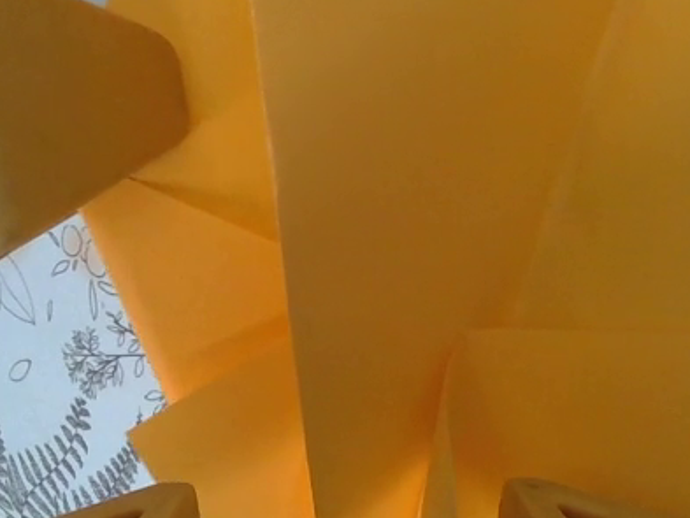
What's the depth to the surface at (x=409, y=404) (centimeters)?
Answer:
10.2 centimeters
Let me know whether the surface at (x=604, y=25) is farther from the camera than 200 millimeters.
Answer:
no
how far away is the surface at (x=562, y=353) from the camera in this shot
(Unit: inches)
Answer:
3.8 inches
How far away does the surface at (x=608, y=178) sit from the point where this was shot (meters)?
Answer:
0.101 meters
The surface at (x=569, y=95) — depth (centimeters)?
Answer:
9.9 centimeters
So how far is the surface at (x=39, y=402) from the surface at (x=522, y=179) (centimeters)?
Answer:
15.1 centimeters
